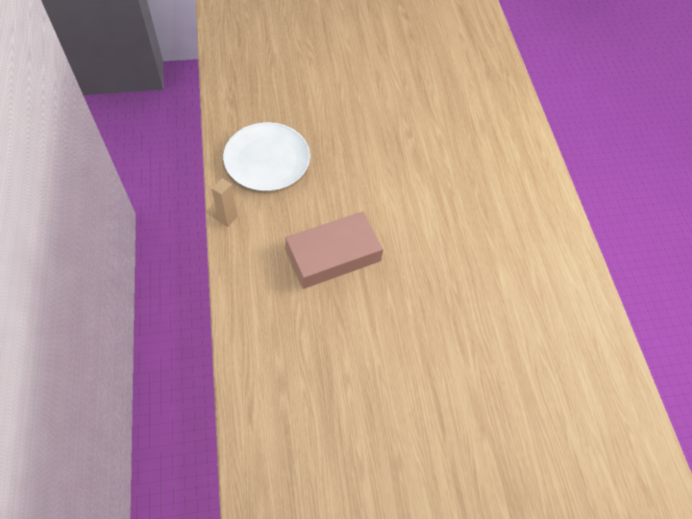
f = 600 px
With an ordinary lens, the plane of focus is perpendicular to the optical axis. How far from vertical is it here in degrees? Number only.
61
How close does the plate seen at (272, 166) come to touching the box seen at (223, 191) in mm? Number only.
44
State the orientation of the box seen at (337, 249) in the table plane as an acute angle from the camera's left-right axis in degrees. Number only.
24
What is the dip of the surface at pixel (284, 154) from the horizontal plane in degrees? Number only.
0
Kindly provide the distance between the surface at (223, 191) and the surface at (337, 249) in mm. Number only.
176
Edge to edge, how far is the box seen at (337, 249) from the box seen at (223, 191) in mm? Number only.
92
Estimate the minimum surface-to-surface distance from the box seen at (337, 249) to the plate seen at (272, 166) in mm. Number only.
96
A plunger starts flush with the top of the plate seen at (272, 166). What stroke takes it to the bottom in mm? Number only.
12
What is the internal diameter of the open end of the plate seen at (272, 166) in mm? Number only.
132
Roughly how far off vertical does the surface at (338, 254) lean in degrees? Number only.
90
